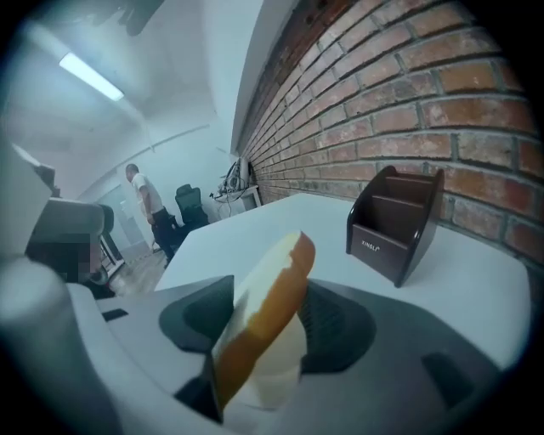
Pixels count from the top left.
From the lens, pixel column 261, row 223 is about 42.8 cm away.
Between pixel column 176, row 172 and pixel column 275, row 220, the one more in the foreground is pixel column 275, row 220.
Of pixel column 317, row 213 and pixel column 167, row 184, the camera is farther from pixel column 167, row 184.
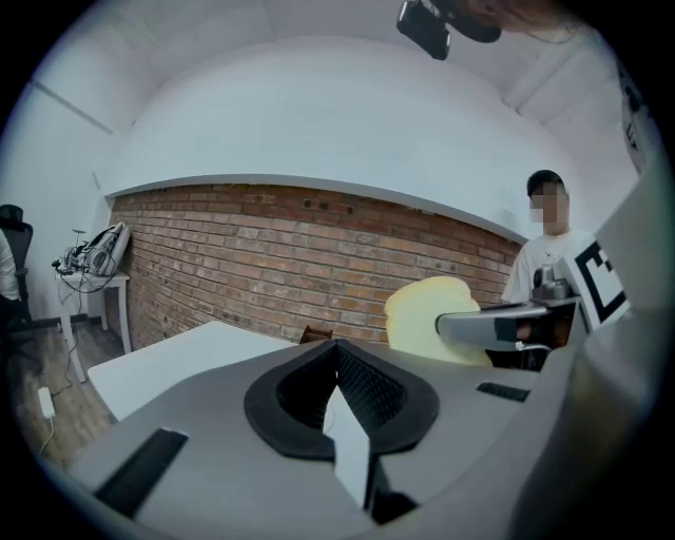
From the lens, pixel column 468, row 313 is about 10.7 cm away.
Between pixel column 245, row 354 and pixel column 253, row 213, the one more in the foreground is pixel column 245, row 354.
